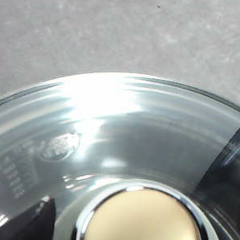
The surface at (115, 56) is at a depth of 42.5 centimetres.
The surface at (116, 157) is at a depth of 22.5 centimetres.
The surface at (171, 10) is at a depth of 47.5 centimetres.
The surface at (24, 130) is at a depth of 20.9 centimetres.
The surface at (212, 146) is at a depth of 21.7 centimetres.
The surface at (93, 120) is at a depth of 21.8 centimetres.
